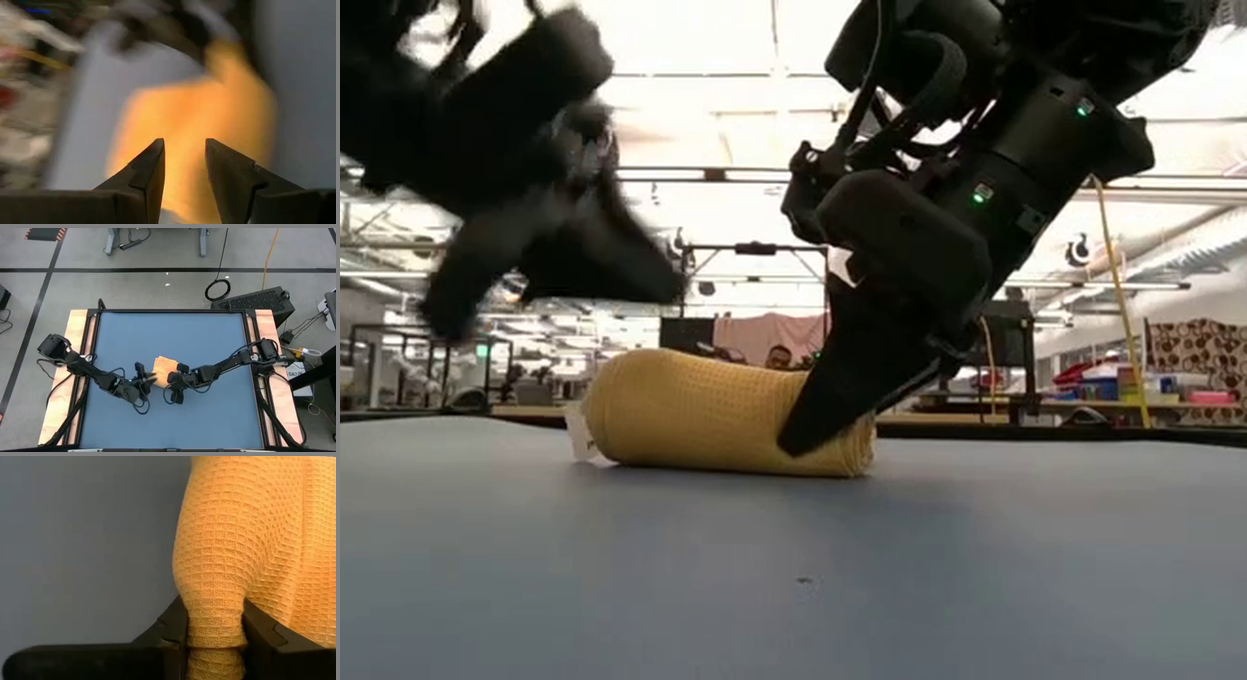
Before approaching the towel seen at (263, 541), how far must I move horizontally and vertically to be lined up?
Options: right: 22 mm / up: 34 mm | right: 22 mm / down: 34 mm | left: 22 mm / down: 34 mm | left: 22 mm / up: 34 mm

right: 22 mm / up: 34 mm

